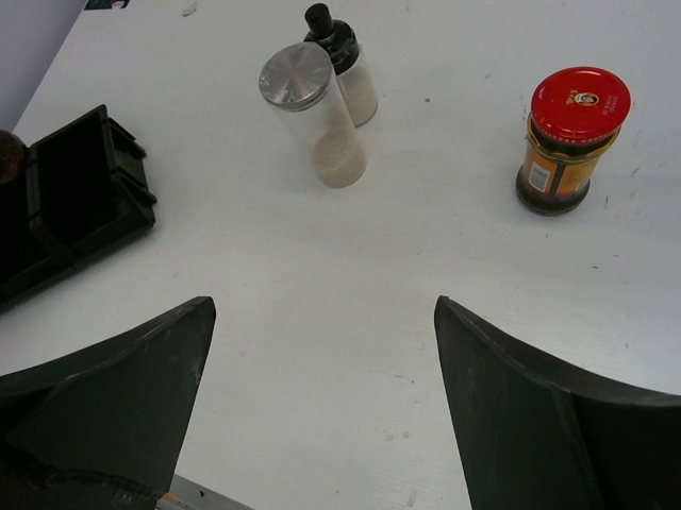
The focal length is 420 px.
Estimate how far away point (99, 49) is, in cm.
73.9
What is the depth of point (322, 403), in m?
0.413
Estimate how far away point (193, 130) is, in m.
0.598
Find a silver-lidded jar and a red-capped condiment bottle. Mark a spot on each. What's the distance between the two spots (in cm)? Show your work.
Silver-lidded jar: pixel (299, 85), depth ≈ 36.1 cm
Red-capped condiment bottle: pixel (580, 103), depth ≈ 30.3 cm
Difference in the image plane ≈ 21.5 cm
Depth difference = 36.1 - 30.3 = 5.8 cm
Straight-line distance = √(difference in the image plane² + depth difference²) = √(21.5² + 5.8²) = 22.3 cm
